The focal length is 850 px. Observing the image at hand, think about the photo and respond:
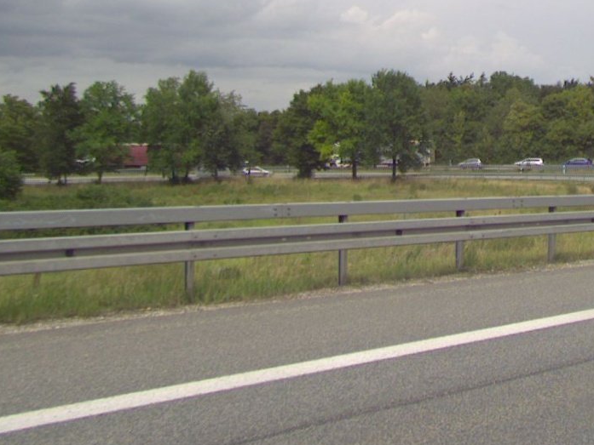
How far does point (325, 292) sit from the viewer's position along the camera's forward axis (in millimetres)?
9737

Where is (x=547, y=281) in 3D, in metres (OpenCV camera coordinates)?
(3.06, 0.70, 10.02)

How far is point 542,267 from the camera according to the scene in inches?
454

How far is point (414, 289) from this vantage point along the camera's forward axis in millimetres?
9480

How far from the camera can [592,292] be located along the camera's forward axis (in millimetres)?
9118

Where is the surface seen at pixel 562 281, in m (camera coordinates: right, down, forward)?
(3.23, 0.70, 9.94)

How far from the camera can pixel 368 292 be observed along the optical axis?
9.34 m

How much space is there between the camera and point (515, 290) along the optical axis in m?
9.32

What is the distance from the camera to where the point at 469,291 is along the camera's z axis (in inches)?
366

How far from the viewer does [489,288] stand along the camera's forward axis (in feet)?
31.3

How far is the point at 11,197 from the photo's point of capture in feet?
208

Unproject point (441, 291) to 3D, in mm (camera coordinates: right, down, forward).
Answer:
(1618, 741, 9292)
